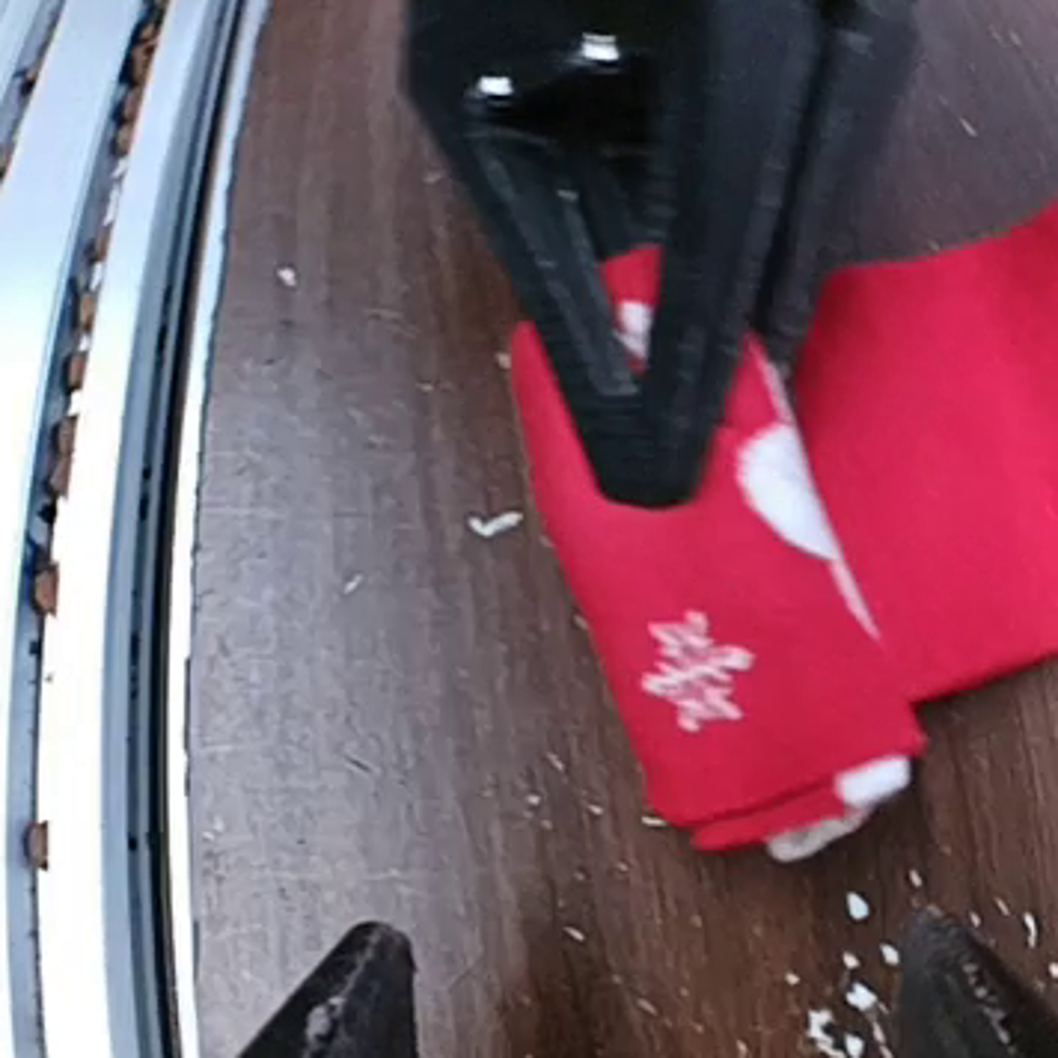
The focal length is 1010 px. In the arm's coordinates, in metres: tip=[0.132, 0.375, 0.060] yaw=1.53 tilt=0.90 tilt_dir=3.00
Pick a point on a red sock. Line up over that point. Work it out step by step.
Red sock: pixel (1035, 453)
Spot straight below the gripper: (615, 958)
Offset right in the image ≈ 0.077 m
Offset up in the image ≈ 0.084 m
Image right, in the arm's axes = (cos(yaw), sin(yaw)) = (cos(1.53), sin(1.53)) = (0.041, 0.999)
Image up, in the arm's axes = (-sin(yaw), cos(yaw)) = (-0.999, 0.041)
Move = offset right · image right + offset up · image up = 0.077 · (0.041, 0.999) + 0.084 · (-0.999, 0.041) = (-0.081, 0.080) m
New position = tip + move = (0.132, 0.375) + (-0.081, 0.080) = (0.051, 0.455) m
Length of the move = √((-0.081)² + 0.080²) = 0.114 m
Lined up before moving (within 0.02 m)? 0.114 ≥ 0.02, so no
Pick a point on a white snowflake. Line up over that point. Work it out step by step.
White snowflake: pixel (693, 676)
Spot straight below the gripper: (615, 958)
Offset right in the image ≈ 0.008 m
Offset up in the image ≈ 0.038 m
Image right, in the arm's axes = (cos(yaw), sin(yaw)) = (cos(1.53), sin(1.53)) = (0.041, 0.999)
Image up, in the arm's axes = (-sin(yaw), cos(yaw)) = (-0.999, 0.041)
Move = offset right · image right + offset up · image up = 0.008 · (0.041, 0.999) + 0.038 · (-0.999, 0.041) = (-0.038, 0.010) m
New position = tip + move = (0.132, 0.375) + (-0.038, 0.010) = (0.094, 0.385) m
Length of the move = √((-0.038)² + 0.010²) = 0.039 m
Lined up before moving (within 0.02 m)? 0.039 ≥ 0.02, so no
